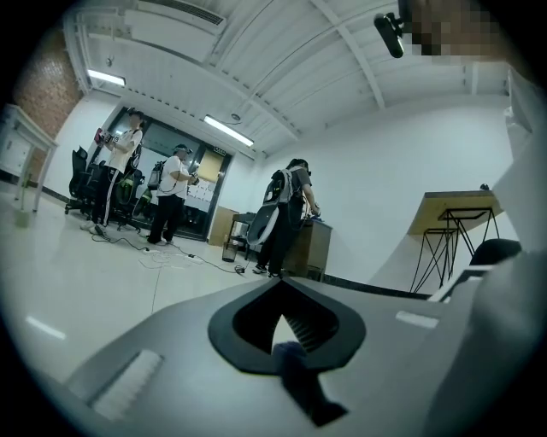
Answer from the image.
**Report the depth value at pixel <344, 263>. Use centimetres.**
140.3cm or so.

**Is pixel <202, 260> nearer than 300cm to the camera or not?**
yep

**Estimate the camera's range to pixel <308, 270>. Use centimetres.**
Depth: 112.0cm.

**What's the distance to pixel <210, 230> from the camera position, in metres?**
I'd estimate 2.798m.

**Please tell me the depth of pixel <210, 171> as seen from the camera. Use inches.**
The depth is 121.8in.

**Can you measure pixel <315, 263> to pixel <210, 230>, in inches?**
About 95.9in, straight-line.

